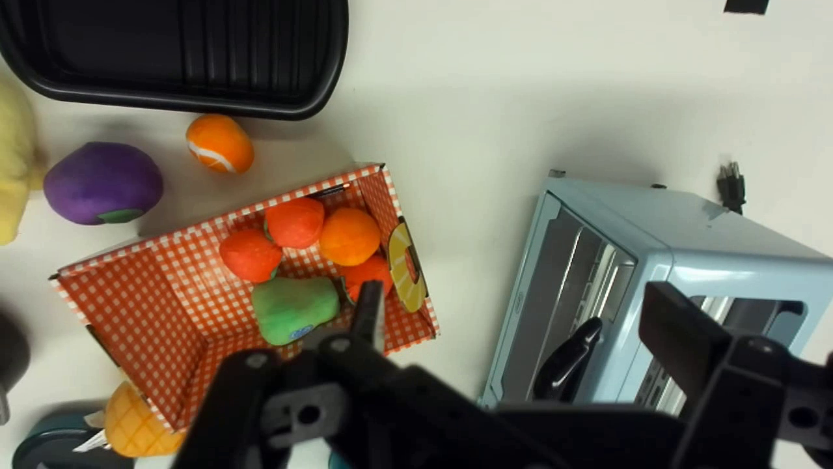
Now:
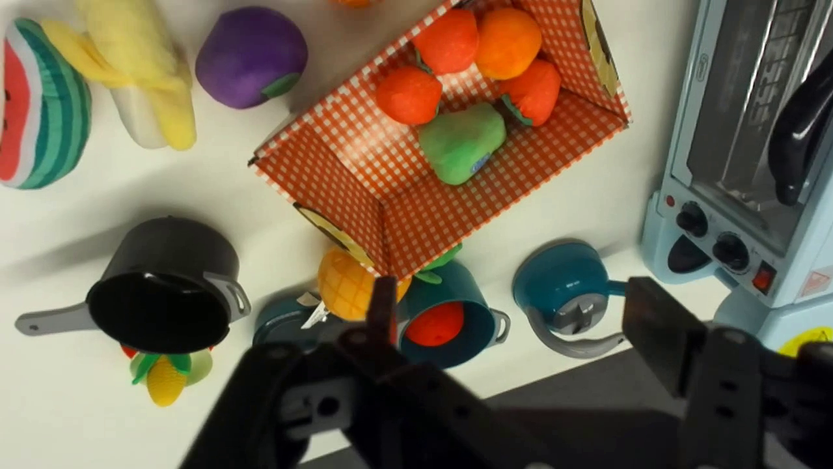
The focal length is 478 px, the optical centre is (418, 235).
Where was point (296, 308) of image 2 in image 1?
[79, 426]
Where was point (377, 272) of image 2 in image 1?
[161, 413]
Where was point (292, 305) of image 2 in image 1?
[76, 422]
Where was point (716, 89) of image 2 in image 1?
[526, 324]
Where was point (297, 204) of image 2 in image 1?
[90, 327]
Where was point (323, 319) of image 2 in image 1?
[105, 446]
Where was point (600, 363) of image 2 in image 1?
out of view
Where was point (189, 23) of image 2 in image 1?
[62, 138]
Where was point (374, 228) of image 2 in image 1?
[183, 366]
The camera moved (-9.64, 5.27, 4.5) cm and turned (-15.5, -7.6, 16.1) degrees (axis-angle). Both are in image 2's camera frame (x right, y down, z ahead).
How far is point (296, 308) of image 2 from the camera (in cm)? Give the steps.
In image 1: (79, 426)
Lens distortion: small
With the camera's turn undone = (79, 426) rotated by (15.5, 7.6, -16.1) degrees = (227, 345)
Disparity in x = 227 - 296 = -69 px
Pixels from centre = 227 - 418 = -191 px
Depth = (focal length × move right - pixels from centre × move ahead) / disparity = (478 × (-9.64) - (-191) × 4.5) / (-69) = (-4607.92 - (-859.5)) / (-69) = -3748.42 / (-69) = 54.3 cm
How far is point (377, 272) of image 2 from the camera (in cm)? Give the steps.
In image 1: (161, 413)
Lens distortion: small
With the camera's turn undone = (161, 413) rotated by (15.5, 7.6, -16.1) degrees = (287, 319)
Disparity in x = 287 - 377 = -90 px
Pixels from centre = 287 - 418 = -131 px
Depth = (focal length × move right - pixels from centre × move ahead) / disparity = (478 × (-9.64) - (-131) × 4.5) / (-90) = (-4607.92 - (-589.5)) / (-90) = -4018.42 / (-90) = 44.6 cm
